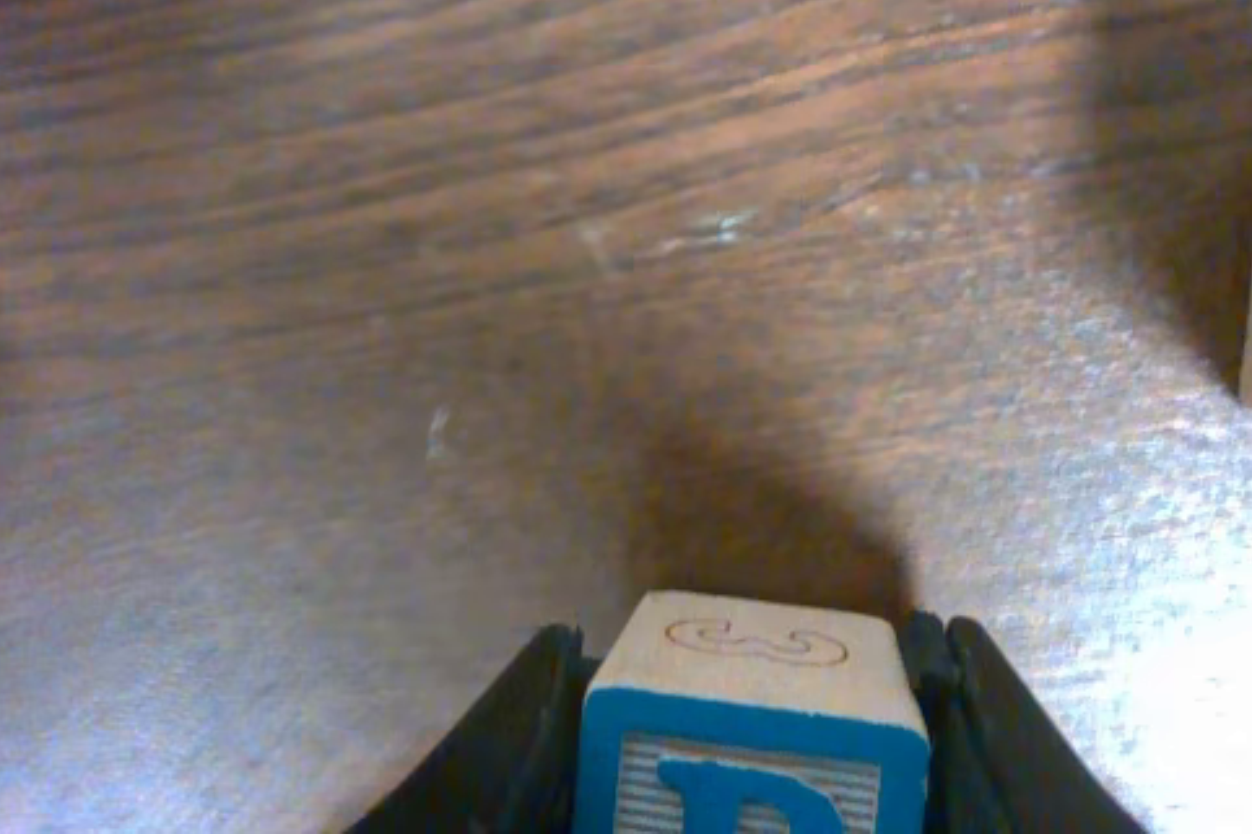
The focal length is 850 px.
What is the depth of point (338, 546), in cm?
10.9
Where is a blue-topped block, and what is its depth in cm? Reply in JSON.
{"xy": [754, 733], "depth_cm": 6.7}
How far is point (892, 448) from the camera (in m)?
0.102
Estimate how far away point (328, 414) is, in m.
0.108
